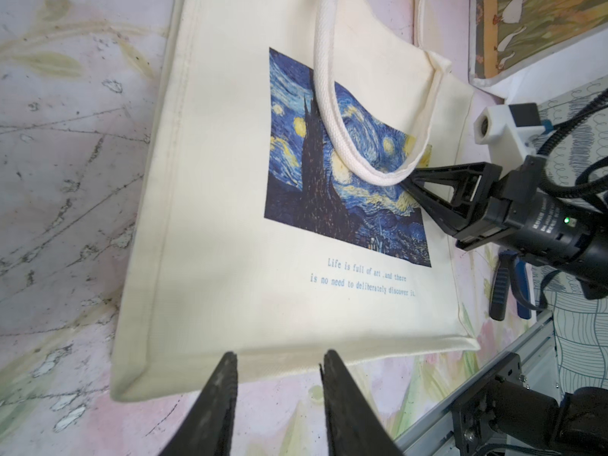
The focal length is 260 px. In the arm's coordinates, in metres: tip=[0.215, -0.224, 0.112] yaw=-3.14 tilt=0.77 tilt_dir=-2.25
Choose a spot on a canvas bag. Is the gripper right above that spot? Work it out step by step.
Canvas bag: at (259, 217)
Going straight down, the gripper lands at: (207, 311)
Gap right in the picture ≈ 0.028 m
Gap up in the picture ≈ 0.062 m
Picture right, in the arm's axes = (cos(yaw), sin(yaw)) = (cos(-3.14), sin(-3.14)) = (-1.000, -0.002)
Picture up, in the arm's axes = (-sin(yaw), cos(yaw)) = (0.002, -1.000)
Move = gap right × picture right + gap up × picture up = 0.028 × (-1.000, -0.002) + 0.062 × (0.002, -1.000) = (-0.028, -0.062) m
Goal = tip + move = (0.215, -0.224) + (-0.028, -0.062) = (0.187, -0.286) m
Length of the move = √((-0.028)² + (-0.062)²) = 0.068 m
Lined up (within 0.02 m)? 0.068 ≥ 0.02, so no
